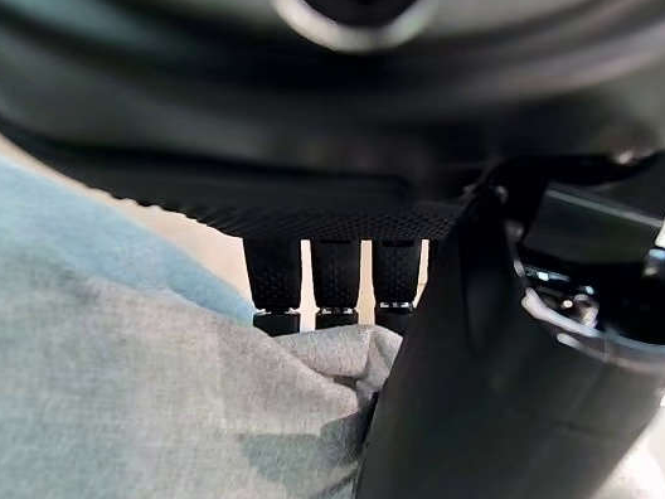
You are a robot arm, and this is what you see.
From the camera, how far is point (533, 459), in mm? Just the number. 66
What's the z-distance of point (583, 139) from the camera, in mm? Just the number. 60
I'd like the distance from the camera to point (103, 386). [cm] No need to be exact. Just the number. 10
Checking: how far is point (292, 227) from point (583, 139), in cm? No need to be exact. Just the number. 6
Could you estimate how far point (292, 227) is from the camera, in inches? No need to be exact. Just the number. 4
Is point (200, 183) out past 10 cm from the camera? no
